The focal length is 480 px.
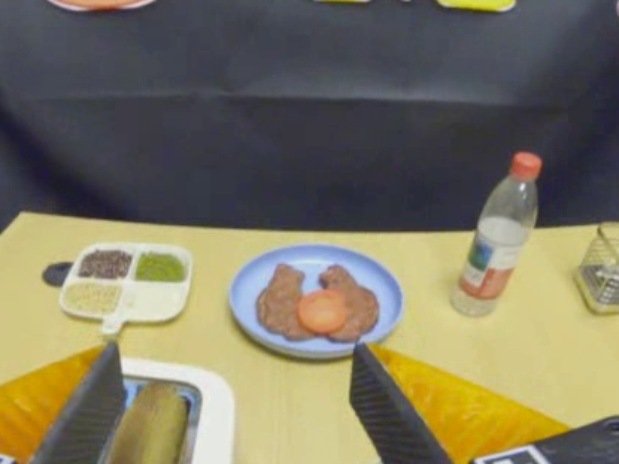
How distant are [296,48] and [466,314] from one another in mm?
513

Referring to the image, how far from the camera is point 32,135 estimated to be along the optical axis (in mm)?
684

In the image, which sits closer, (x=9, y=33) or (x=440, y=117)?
(x=9, y=33)

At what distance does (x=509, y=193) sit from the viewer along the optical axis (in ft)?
1.610

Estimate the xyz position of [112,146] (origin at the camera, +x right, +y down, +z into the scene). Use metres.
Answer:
(-0.323, -0.153, 0.731)

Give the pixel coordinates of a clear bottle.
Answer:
[497,237]

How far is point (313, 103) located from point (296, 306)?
1.268ft

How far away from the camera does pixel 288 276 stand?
0.611 m

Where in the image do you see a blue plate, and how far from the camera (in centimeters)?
(264, 272), 61.9 centimeters

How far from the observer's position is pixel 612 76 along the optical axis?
752mm

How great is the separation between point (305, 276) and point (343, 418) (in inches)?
9.28

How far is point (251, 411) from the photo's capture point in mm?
447

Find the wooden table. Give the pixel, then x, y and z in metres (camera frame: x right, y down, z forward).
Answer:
(309, 431), at (0.006, 0.225, 0.428)

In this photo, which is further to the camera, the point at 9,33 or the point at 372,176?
the point at 372,176

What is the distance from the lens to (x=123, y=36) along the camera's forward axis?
0.638 m

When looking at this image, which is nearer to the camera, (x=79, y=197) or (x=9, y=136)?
(x=9, y=136)

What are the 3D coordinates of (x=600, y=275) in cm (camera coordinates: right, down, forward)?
(39.9, 8.9, 56.9)

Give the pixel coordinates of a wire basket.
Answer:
[618,266]

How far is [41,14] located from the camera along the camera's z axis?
0.584 metres

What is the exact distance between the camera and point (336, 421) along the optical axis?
0.443 metres

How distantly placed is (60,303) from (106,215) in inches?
13.13
